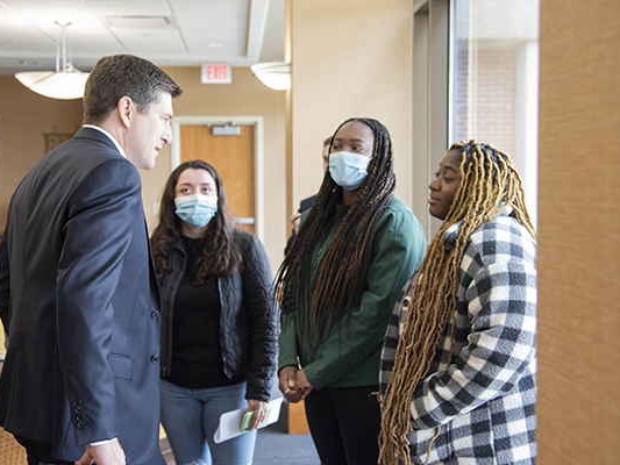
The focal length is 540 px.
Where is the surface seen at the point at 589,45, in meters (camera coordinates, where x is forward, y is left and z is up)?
(0.44, -0.22, 0.15)

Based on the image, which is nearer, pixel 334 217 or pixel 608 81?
pixel 608 81

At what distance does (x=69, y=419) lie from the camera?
106 cm

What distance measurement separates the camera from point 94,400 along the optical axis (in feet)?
3.31

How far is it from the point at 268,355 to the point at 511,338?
0.98 metres

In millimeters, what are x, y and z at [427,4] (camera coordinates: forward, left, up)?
(2939, -632, 1231)

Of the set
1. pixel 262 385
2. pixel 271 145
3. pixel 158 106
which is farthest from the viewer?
pixel 271 145

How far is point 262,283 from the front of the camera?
6.39ft

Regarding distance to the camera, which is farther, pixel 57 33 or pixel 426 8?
pixel 57 33

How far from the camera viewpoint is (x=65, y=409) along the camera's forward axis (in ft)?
3.48

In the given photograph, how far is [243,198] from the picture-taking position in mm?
7000

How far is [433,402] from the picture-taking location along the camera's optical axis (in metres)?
1.17

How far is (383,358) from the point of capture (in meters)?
1.41

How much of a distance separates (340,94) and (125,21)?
2951mm

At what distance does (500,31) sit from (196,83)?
5203 millimetres

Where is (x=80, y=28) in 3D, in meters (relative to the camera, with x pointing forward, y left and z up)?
(5.28, 2.25, 2.01)

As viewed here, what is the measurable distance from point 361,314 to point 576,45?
1.17 m

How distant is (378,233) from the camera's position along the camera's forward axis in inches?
63.9

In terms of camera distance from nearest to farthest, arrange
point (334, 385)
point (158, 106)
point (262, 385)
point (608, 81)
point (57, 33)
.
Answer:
1. point (608, 81)
2. point (158, 106)
3. point (334, 385)
4. point (262, 385)
5. point (57, 33)

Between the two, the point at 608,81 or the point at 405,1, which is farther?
the point at 405,1

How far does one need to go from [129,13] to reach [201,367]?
4.01 metres

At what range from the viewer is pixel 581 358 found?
18.0 inches

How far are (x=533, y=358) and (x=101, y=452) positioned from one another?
89 cm
